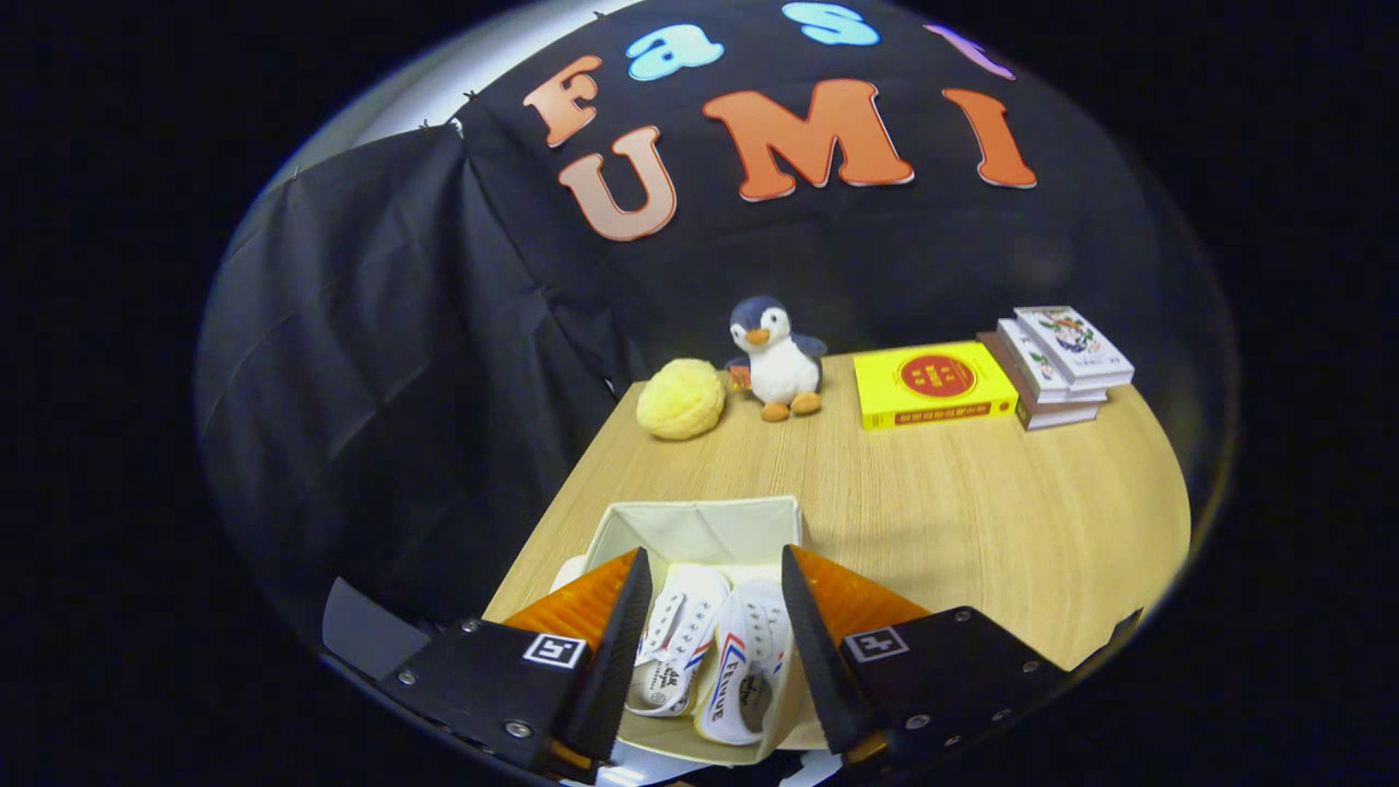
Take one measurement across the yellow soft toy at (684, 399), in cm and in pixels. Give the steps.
Real size ≈ 15.3 cm
Opposite edges: (638, 399), (725, 399)
Apparent size = 725 - 638 = 87 px
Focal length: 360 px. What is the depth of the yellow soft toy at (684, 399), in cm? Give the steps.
Distance from the camera = focal length × real size / apparent size = 360 × 15.3 / 87 = 63.3 cm
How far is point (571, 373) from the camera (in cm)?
106.2
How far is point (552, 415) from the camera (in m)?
1.015
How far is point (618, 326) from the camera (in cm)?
104.8
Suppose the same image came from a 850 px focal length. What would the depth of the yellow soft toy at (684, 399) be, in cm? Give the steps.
Distance from the camera = focal length × real size / apparent size = 850 × 15.3 / 87 = 149.5 cm
